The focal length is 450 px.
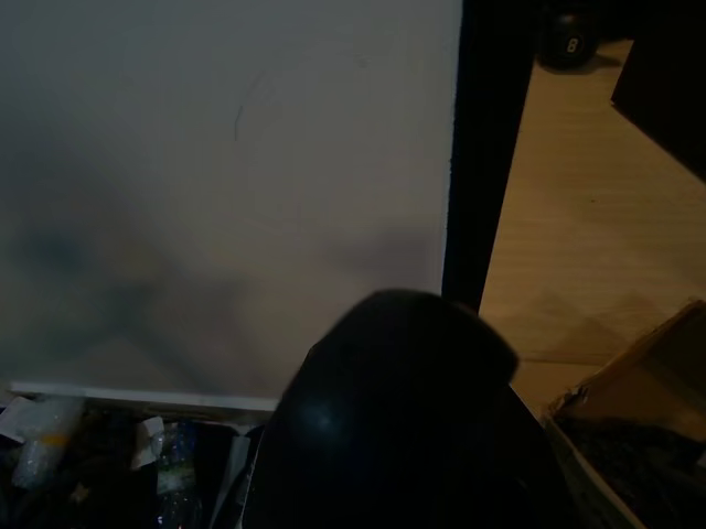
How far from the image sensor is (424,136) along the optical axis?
9.26 inches

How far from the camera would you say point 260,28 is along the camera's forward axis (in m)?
0.196

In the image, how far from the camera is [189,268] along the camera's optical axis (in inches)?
14.19

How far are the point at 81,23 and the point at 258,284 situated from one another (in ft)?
0.714

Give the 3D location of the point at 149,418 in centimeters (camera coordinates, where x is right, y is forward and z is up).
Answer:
(-32.2, 71.5, -25.1)

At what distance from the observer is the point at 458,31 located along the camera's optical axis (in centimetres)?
19.0

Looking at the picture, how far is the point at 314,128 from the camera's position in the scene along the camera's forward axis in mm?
238

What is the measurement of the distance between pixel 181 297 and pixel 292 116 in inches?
9.15

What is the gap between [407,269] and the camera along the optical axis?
335mm

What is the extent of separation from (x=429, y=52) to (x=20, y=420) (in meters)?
0.740

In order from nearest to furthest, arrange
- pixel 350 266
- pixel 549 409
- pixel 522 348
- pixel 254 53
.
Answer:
pixel 254 53
pixel 350 266
pixel 549 409
pixel 522 348

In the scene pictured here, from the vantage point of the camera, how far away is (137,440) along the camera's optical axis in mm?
696

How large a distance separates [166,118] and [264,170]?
59 mm

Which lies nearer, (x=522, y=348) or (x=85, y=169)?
(x=85, y=169)

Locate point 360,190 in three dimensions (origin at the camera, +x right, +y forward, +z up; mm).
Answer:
(6, 272, 43)

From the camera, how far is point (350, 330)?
0.359 feet

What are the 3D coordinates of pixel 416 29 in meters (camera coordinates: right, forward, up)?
(0.028, 0.190, 0.100)

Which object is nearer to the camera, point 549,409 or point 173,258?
point 173,258

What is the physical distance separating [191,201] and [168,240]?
55 millimetres

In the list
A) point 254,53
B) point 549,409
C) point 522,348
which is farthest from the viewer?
point 522,348

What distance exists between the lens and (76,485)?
64.6 cm

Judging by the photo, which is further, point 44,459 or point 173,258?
point 44,459

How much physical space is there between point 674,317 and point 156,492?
79.6 cm
